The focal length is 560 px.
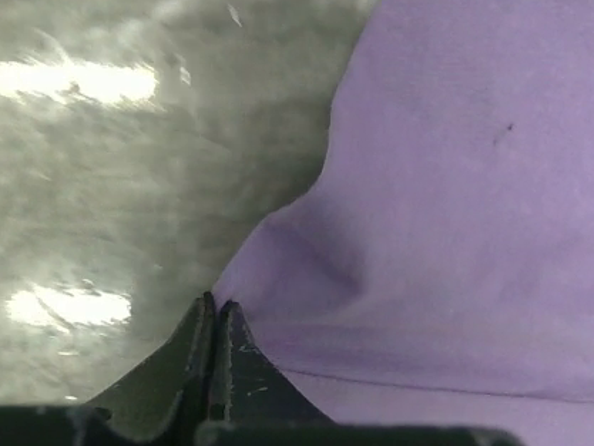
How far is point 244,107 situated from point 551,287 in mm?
102

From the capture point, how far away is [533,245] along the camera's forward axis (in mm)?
164

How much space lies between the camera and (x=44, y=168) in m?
0.15

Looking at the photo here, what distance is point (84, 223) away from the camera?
15.1cm

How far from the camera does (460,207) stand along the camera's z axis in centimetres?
16.0

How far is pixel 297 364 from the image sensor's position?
0.17 metres

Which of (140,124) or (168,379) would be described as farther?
(140,124)

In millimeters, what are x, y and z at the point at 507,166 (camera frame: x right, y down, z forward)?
(57, -15, 159)

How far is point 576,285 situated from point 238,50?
0.12m

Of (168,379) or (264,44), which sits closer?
(168,379)

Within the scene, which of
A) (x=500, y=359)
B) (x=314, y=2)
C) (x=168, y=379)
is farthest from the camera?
(x=500, y=359)

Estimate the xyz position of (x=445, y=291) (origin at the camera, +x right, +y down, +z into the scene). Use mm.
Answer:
(42, 19, 162)

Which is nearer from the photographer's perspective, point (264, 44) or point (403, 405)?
point (264, 44)

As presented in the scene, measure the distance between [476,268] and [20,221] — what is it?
12.8cm

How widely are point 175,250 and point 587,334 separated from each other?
124 millimetres

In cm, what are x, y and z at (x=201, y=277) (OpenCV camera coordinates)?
(-2.8, 1.6, 16.0)

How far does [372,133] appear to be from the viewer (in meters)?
0.16

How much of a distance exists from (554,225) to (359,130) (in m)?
0.06

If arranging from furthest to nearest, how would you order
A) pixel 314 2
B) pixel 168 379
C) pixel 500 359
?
pixel 500 359 > pixel 314 2 > pixel 168 379

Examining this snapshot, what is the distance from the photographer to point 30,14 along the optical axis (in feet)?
0.45

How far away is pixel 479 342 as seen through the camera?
0.554ft

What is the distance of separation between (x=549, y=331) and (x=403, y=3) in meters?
0.10

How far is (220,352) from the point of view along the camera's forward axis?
10.3cm
